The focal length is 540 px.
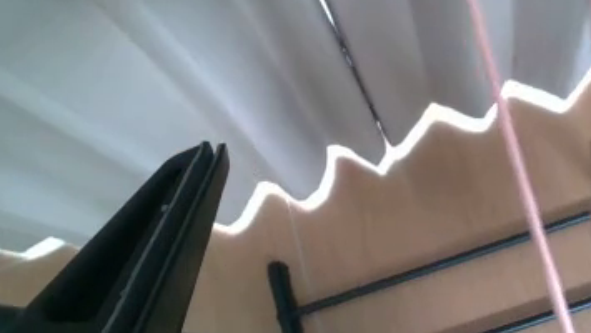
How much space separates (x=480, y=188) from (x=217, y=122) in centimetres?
57.8

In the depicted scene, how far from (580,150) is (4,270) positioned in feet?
4.450

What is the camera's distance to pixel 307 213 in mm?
1244

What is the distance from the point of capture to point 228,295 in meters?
1.231

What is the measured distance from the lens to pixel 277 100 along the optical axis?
0.923 metres

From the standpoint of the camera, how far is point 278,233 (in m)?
1.245

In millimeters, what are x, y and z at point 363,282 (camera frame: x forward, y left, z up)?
(1147, -146, -243)

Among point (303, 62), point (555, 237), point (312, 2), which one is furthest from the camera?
point (555, 237)

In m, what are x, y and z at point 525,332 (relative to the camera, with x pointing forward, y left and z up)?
(1.007, -0.448, -0.324)

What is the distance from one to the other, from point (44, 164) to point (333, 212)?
1.863ft

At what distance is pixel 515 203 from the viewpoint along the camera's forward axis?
3.620 feet

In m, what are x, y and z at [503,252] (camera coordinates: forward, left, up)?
(1.075, -0.429, -0.176)

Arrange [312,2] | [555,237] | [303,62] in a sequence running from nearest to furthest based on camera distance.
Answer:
[312,2] < [303,62] < [555,237]

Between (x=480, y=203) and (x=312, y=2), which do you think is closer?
(x=312, y=2)

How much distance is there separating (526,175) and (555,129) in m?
0.127

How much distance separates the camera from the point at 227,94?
849 mm

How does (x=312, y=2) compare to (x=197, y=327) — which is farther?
(x=197, y=327)

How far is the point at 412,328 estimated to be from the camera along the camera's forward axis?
1080 mm

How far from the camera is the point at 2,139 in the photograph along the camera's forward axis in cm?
87.4

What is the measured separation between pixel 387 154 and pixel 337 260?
258mm

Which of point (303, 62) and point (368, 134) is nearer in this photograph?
point (303, 62)

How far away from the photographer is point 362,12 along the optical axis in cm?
75.1

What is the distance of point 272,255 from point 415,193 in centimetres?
34.6
